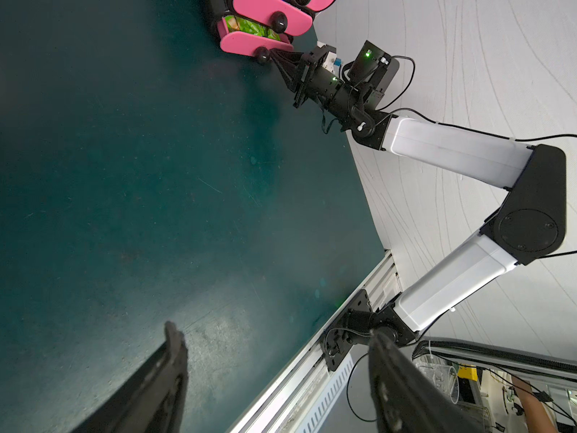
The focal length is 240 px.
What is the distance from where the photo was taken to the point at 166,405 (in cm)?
7.8

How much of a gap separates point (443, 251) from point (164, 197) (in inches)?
26.85

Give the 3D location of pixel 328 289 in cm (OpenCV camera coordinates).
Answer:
(8.5, 14.6, 53.1)

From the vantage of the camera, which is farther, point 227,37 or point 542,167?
point 227,37

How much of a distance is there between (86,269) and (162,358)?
0.818 feet

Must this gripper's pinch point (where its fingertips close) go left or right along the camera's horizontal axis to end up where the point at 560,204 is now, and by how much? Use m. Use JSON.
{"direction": "right", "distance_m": 0.296}

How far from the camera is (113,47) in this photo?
0.31 meters

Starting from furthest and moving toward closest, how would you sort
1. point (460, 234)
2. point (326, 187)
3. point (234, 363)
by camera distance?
point (460, 234) → point (326, 187) → point (234, 363)

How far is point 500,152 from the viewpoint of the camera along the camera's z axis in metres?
0.31

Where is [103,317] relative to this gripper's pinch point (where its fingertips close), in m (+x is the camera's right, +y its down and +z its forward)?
(-0.199, 0.055, 0.163)

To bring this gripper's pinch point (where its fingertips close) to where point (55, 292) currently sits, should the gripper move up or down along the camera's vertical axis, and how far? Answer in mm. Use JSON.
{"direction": "down", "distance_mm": 23}

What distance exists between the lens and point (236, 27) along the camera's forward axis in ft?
1.31

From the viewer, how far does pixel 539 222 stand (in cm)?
28.4

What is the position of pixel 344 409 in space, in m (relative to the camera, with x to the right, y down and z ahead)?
(0.111, 0.360, 0.500)

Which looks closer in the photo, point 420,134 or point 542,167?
point 542,167

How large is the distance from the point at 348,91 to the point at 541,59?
374 millimetres

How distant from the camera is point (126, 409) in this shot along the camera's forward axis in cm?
6.3

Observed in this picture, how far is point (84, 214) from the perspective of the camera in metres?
0.26

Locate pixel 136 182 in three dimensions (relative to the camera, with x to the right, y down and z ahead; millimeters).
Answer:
(-194, -41, 301)

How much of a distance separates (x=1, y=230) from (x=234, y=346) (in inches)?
11.40

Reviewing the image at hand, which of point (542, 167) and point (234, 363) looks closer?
point (542, 167)

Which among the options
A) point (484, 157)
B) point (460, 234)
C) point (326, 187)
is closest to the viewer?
point (484, 157)

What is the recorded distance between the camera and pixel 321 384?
469 mm

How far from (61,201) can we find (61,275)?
0.07 meters

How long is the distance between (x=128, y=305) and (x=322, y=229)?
384 mm

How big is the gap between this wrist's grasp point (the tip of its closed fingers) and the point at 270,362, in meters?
0.35

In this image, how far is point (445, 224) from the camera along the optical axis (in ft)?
2.10
